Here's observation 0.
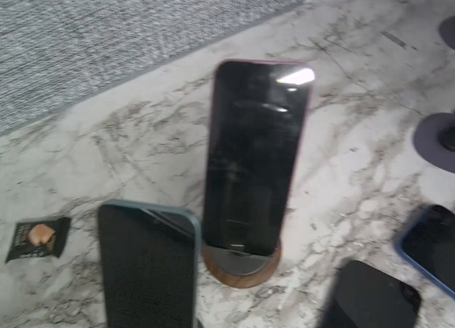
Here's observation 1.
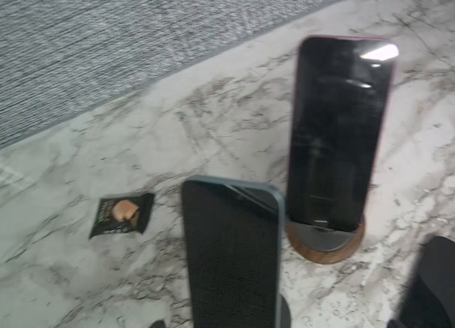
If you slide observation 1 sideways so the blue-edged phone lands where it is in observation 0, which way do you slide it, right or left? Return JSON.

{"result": "left"}

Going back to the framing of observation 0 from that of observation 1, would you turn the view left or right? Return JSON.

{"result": "right"}

